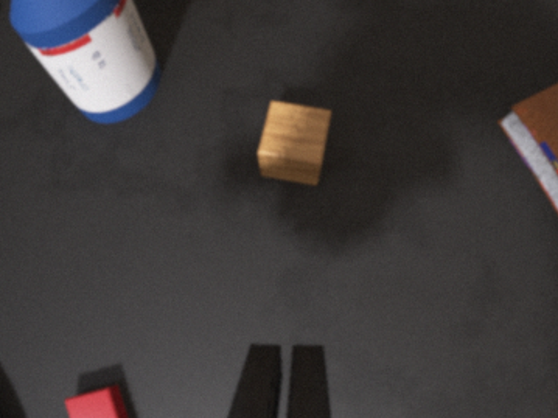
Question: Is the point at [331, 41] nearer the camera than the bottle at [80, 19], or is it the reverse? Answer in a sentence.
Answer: The point at [331, 41] and the bottle at [80, 19] differ in depth, and the closer of them is the bottle at [80, 19].

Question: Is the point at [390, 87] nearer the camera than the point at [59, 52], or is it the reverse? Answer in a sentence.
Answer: The point at [390, 87] and the point at [59, 52] differ in depth, and the closer of them is the point at [59, 52].

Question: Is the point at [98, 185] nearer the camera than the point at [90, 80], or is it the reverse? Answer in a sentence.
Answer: The point at [98, 185] and the point at [90, 80] differ in depth, and the closer of them is the point at [90, 80].

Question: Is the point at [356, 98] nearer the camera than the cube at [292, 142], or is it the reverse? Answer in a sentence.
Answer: The point at [356, 98] and the cube at [292, 142] differ in depth, and the closer of them is the cube at [292, 142].

